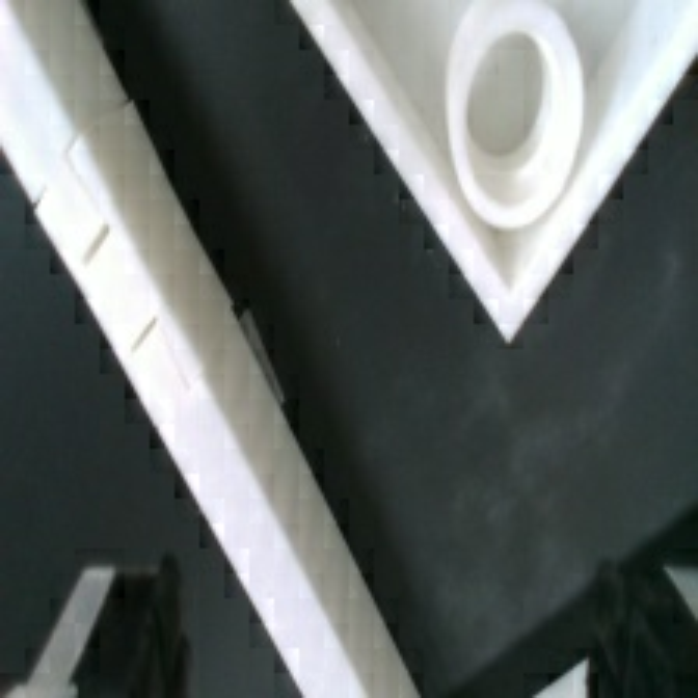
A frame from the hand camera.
**Guess how far the white strip at (x=157, y=344) is from the lens. I need it in mm. Leave out the unit.**
149

**Compute the depth of the point at (x=154, y=263) in camera coordinates. I need it in mm. Leave out the unit.**
147

**What's the camera's distance to the point at (x=378, y=79), in mm? Leave out the unit.**
126

**How far off is the point at (x=419, y=275) from whoever took this picture, in mm? Leave out the unit.**
167

**Is the point at (x=627, y=465) more distant from the camera than 300 mm? (yes/no)**
no

**Work out which of the point at (x=350, y=553) and the point at (x=204, y=45) is closer to the camera.**
point at (x=204, y=45)

